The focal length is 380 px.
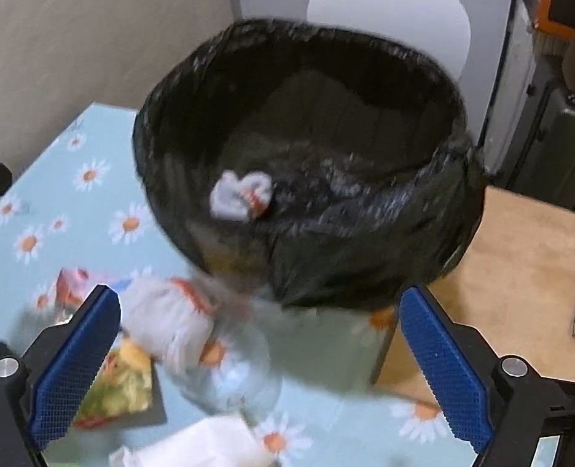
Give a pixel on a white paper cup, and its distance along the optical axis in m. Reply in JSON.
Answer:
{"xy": [207, 459], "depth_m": 0.240}

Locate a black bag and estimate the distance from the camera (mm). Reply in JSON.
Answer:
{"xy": [317, 269], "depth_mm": 190}

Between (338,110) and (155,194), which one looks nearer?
(155,194)

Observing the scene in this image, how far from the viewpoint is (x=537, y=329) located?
0.30m

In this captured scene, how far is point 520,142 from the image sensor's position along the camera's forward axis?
935 millimetres

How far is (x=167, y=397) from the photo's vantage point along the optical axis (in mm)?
313

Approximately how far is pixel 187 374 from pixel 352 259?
22.3 cm

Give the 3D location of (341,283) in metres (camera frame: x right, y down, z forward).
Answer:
(0.029, 0.027, 0.199)

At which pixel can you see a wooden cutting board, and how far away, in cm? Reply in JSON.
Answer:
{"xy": [532, 269], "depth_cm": 33.1}

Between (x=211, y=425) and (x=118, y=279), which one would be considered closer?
(x=211, y=425)

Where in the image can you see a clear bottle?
(231, 367)

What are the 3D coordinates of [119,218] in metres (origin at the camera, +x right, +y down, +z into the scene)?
(-0.209, -0.015, 0.440)

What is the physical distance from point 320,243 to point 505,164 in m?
1.17

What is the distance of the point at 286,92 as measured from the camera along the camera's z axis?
1.216 feet

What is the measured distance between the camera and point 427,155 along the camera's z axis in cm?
30.6

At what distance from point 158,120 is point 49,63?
0.45 meters

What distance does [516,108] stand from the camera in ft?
3.20

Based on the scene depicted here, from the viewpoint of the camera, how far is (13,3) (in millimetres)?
401

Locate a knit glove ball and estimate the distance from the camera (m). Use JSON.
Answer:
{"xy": [241, 196], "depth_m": 0.364}

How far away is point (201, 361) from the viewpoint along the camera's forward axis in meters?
0.33

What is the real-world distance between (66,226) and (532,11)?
1144 millimetres

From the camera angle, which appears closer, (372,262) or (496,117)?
(372,262)
